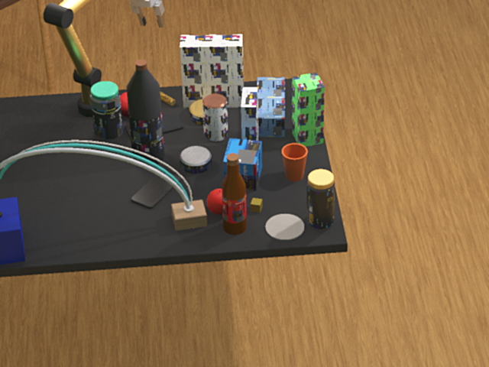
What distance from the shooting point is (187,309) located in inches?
164.49

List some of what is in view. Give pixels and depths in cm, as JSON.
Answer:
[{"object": "jar", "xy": [106, 110], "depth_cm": 377.2}, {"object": "coaster", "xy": [284, 227], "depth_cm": 354.2}]

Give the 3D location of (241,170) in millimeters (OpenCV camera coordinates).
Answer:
(-7, -33, 3625)

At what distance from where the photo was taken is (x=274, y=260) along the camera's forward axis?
4337mm

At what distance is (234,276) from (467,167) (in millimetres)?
936

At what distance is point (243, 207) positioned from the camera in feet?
11.435

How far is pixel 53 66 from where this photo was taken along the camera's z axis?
16.394 ft

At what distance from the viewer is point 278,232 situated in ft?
11.579

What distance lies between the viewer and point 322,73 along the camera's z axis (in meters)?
5.113

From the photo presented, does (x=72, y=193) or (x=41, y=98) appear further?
(x=41, y=98)

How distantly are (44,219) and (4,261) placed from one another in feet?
0.622

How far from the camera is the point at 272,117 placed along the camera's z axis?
3.801m

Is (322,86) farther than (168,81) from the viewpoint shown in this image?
No

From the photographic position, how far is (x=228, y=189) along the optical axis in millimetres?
3442

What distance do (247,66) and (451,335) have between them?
4.986 ft

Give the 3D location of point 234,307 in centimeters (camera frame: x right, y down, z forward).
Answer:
(-2.9, 37.5, 417.9)

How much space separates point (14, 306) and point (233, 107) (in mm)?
926
